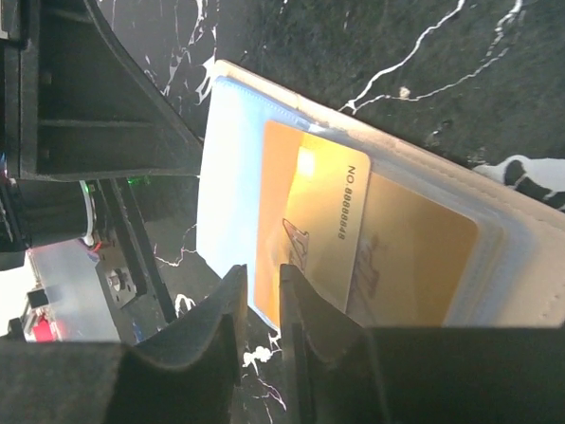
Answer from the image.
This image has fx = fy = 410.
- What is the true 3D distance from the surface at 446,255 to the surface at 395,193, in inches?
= 0.9
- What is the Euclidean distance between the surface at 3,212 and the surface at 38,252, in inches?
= 17.9
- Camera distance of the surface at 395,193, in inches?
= 4.9
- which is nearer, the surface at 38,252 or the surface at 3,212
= surface at 3,212
